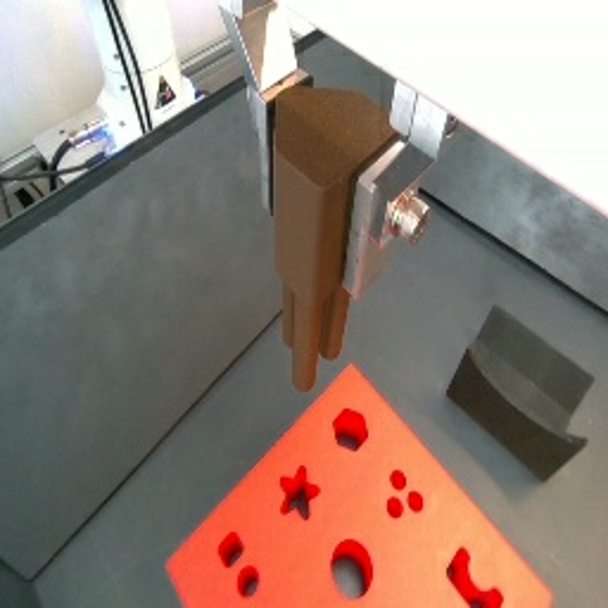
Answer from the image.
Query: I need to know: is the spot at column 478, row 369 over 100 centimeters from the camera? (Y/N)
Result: N.
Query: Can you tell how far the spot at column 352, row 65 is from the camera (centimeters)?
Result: Around 56.7 centimeters.
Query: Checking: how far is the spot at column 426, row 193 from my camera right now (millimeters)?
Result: Around 623 millimeters.
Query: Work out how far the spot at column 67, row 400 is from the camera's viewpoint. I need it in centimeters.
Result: Around 36.9 centimeters.
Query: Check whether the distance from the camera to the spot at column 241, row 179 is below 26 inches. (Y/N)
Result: Y.
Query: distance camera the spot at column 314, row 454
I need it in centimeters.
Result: Around 36.3 centimeters.
